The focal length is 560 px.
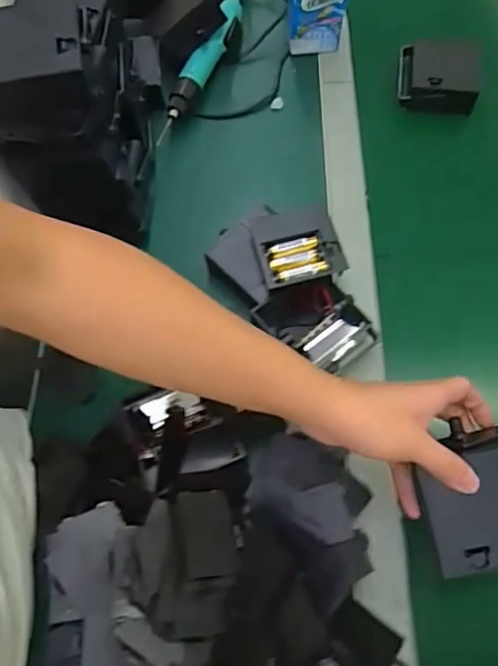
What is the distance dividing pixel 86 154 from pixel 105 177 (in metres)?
0.031

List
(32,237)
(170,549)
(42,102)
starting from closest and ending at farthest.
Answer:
(32,237) < (42,102) < (170,549)

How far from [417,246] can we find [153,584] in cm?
72.2

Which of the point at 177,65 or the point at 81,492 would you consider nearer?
the point at 81,492

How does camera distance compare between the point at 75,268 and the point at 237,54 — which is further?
the point at 237,54

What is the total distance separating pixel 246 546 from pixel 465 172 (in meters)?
0.654

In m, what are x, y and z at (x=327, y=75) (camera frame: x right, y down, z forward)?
(0.106, -0.350, 0.715)

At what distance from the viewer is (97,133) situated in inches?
18.20

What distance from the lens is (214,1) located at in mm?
633

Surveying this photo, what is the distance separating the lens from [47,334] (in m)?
0.360

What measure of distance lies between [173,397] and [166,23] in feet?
1.567

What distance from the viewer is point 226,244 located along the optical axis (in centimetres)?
57.1

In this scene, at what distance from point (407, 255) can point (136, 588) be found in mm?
725

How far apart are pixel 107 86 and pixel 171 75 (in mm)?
228

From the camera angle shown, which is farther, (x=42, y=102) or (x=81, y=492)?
(x=81, y=492)

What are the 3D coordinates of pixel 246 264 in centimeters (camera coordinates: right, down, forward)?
(-0.3, -7.1, 55.6)

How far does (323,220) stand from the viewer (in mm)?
549

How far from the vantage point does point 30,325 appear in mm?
354

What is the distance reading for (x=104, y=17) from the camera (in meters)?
0.473

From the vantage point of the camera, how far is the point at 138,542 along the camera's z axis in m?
0.464

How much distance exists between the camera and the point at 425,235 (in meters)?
0.960

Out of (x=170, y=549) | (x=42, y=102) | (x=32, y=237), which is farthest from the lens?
(x=170, y=549)

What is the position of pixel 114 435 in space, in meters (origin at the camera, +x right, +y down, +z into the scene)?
(-0.116, 0.084, 0.520)
